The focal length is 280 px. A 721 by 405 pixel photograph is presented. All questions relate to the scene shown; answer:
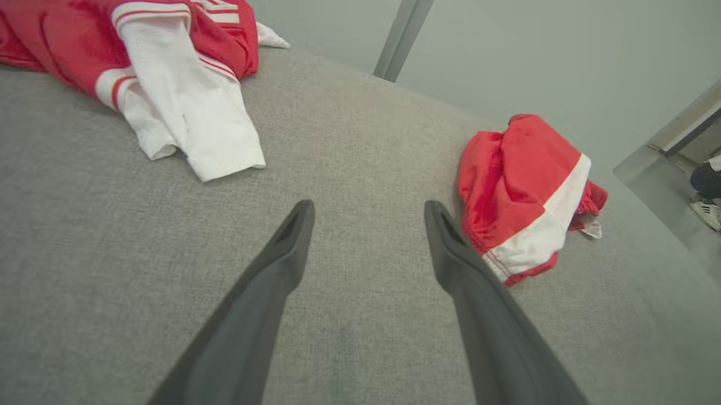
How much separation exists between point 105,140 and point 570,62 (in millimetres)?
1006

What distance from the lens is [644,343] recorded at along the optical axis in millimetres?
244

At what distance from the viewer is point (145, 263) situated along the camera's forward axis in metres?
0.14

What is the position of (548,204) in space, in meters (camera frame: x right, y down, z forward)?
(0.169, 0.009, 0.244)

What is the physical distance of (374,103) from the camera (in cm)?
34.4

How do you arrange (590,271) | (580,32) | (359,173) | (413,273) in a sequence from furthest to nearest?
1. (580,32)
2. (590,271)
3. (359,173)
4. (413,273)

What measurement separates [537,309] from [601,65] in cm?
89.4

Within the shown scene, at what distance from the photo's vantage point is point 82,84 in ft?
0.57

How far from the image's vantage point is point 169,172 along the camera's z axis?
0.580 feet

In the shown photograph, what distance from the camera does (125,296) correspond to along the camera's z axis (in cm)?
13.0

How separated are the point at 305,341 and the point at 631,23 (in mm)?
1054

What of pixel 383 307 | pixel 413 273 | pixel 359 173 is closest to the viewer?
pixel 383 307

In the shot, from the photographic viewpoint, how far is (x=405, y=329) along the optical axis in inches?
6.74

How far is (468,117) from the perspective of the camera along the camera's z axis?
1.461 ft

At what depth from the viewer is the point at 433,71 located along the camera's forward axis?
759mm

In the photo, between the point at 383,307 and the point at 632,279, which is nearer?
the point at 383,307

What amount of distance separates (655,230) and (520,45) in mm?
538

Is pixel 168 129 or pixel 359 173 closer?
pixel 168 129

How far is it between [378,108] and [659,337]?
1.254ft

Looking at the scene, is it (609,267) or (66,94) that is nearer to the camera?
(66,94)

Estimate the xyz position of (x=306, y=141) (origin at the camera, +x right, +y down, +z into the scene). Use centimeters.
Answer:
(-4.8, -4.6, 24.3)

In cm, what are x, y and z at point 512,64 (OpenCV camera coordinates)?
(42.0, -35.8, 74.8)

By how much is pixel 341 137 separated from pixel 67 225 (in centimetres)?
20.0
